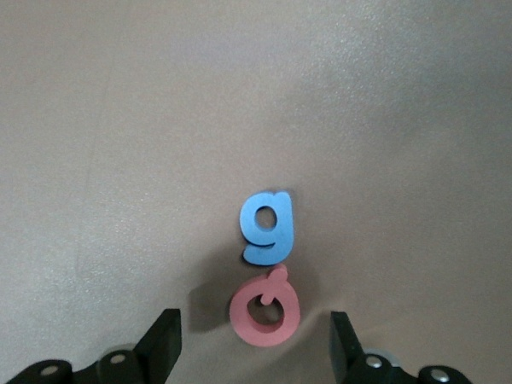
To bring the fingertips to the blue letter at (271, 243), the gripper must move 0.3 in to the right, 1.9 in up and 0.4 in back.
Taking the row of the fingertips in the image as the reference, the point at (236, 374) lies below it.
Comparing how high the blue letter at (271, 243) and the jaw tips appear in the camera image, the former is higher.
